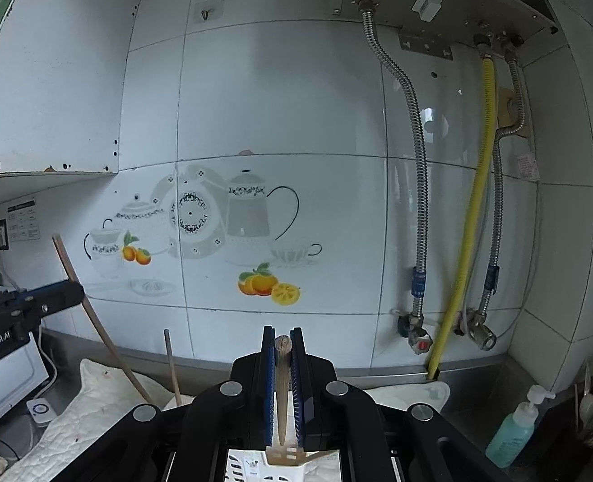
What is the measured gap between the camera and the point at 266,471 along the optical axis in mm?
251

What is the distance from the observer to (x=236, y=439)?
2.42 inches

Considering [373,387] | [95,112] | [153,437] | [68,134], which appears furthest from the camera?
[373,387]

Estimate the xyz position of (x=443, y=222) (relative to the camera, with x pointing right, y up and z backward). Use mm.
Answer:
(240, 34, -407)

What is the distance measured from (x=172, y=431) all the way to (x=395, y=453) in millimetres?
66

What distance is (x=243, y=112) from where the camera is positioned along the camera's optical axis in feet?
1.293

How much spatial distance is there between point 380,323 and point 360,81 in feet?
1.298

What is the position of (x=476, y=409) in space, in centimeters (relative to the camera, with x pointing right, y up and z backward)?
(40.1, -34.8, -42.4)

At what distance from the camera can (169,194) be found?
41.9cm

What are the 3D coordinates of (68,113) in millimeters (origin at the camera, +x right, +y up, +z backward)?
(-323, 198, -270)

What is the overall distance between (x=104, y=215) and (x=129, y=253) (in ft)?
0.300

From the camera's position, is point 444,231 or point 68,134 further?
point 444,231

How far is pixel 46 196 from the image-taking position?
428mm

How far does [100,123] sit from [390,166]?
475 mm

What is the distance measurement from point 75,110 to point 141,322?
1.332 feet

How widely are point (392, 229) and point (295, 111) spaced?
0.766 ft

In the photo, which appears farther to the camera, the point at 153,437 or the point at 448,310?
the point at 448,310

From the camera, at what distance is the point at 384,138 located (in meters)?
0.392

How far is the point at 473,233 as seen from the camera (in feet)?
1.126

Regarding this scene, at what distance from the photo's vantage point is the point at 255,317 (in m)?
0.448

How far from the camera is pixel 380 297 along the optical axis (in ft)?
1.419

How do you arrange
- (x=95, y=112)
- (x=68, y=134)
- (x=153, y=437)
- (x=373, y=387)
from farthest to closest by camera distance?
(x=373, y=387)
(x=95, y=112)
(x=68, y=134)
(x=153, y=437)

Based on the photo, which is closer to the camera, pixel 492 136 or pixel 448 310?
pixel 492 136
